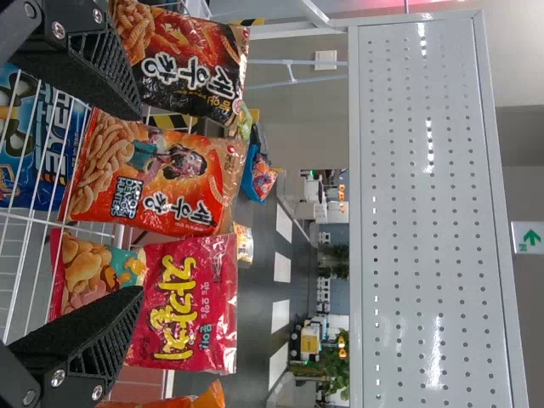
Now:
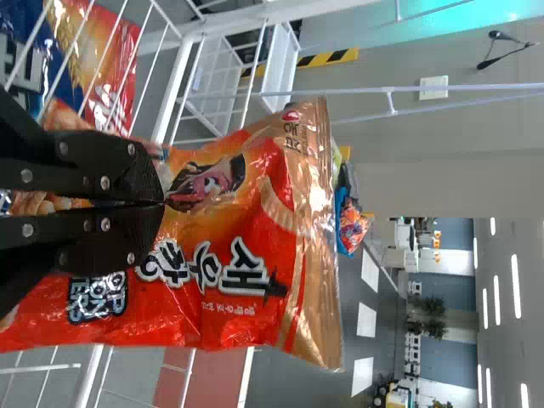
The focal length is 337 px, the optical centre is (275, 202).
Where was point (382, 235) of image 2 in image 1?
[293, 191]
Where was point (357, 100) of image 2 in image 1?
[264, 68]
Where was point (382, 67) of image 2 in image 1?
[284, 39]
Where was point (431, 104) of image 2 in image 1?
[324, 74]
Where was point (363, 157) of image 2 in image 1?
[270, 119]
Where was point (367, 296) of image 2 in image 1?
[282, 246]
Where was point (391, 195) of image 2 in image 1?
[295, 151]
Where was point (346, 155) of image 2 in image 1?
[256, 117]
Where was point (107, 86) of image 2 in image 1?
hidden
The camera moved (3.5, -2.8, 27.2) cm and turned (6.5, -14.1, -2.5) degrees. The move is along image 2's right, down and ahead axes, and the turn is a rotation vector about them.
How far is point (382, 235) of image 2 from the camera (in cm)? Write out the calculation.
Match in image 1: (293, 191)
Lens distortion: small
Without the rotation = (293, 191) rotated by (-6.5, 14.1, 2.5) degrees = (379, 233)
Parallax in x = 379 - 382 = -3 px, too small to triangulate
Depth ≈ 630.3 cm
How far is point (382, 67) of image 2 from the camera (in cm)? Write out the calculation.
Match in image 1: (284, 39)
Lens distortion: small
Without the rotation = (284, 39) rotated by (-6.5, 14.1, 2.5) degrees = (373, 81)
Parallax in y = 81 - 67 = 14 px
Pixels from centre = 81 - 202 = -121 px
Depth = (focal length · move down - pixels from centre · move ahead) / parallax = (337 · (-2.8) - (-121) · 27.2) / 14 = (-943.6 - (-3291.2)) / 14 = 2347.6 / 14 = 167.7 cm
